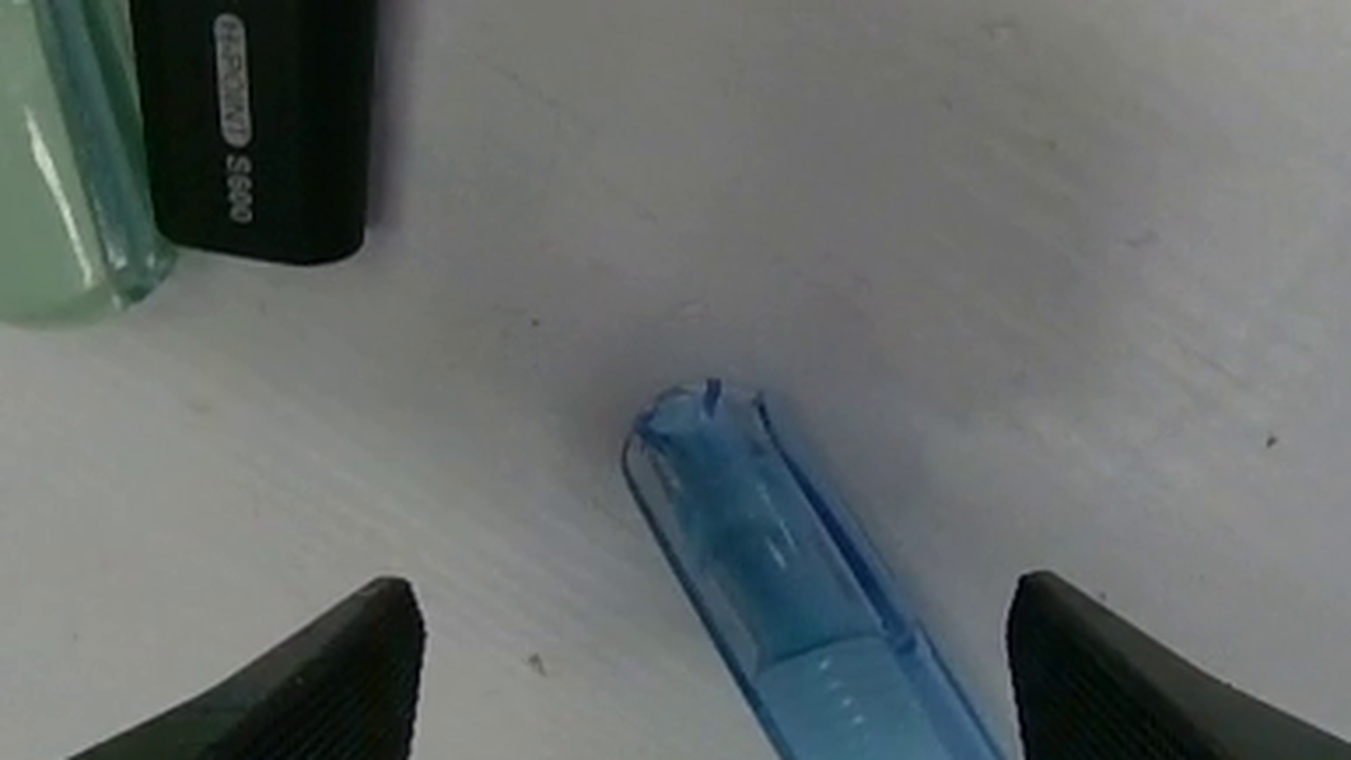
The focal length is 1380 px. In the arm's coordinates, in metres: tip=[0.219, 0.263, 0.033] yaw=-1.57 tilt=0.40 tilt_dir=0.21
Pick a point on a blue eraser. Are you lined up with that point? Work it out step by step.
Blue eraser: at (834, 656)
Going straight down, the gripper lands at: (727, 486)
Gap right in the image ≈ 0.014 m
Gap up in the image ≈ -0.022 m
Image right, in the arm's axes = (cos(yaw), sin(yaw)) = (cos(-1.57), sin(-1.57)) = (0.001, -1.000)
Image up, in the arm's axes = (-sin(yaw), cos(yaw)) = (1.000, 0.001)
Move = gap right × image right + gap up × image up = 0.014 × (0.001, -1.000) + (-0.022) × (1.000, 0.001) = (-0.022, -0.014) m
Goal = tip + move = (0.219, 0.263) + (-0.022, -0.014) = (0.197, 0.249) m
Length of the move = √((-0.022)² + (-0.014)²) = 0.026 m
Lined up (within 0.02 m)? 0.026 ≥ 0.02, so no
